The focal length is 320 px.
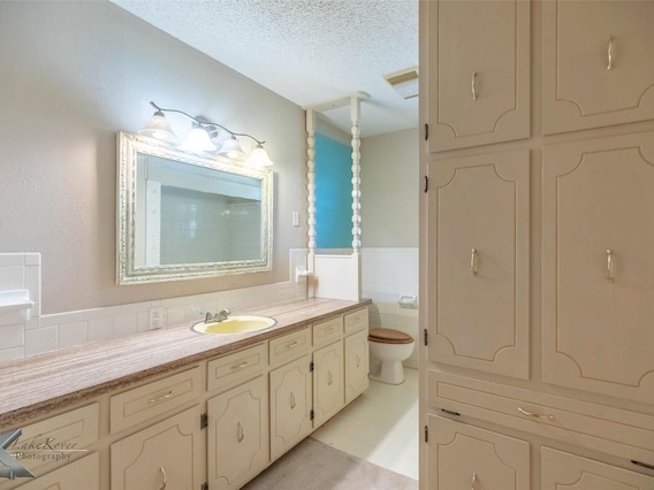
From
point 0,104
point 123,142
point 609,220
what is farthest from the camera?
point 123,142

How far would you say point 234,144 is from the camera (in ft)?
7.03

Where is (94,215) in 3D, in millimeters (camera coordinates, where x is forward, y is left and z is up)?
(1601, 1136, 144)

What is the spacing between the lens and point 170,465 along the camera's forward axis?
1.35 metres

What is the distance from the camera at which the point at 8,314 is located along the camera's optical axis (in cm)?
131

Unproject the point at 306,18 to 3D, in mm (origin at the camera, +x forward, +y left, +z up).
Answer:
(1761, 108, 1243)

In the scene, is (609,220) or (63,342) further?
(63,342)

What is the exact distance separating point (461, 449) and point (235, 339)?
3.60ft

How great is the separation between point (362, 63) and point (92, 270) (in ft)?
6.71

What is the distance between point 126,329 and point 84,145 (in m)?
0.94

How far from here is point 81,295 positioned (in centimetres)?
155

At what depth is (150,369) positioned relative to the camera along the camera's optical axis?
1.25 metres

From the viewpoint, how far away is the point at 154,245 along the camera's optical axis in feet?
5.99

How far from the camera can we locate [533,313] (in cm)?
103

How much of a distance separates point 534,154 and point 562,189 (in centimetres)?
14

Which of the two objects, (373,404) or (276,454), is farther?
(373,404)

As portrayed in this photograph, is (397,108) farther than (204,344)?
Yes

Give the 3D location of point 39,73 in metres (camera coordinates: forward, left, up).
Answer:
(1.43, 1.25, 0.75)

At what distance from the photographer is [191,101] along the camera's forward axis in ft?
6.66

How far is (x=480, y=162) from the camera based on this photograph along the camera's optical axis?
1120 mm

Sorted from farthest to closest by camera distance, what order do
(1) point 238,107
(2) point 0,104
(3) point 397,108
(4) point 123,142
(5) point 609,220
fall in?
(3) point 397,108 → (1) point 238,107 → (4) point 123,142 → (2) point 0,104 → (5) point 609,220

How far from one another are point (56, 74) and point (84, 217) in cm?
65

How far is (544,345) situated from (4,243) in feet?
6.77
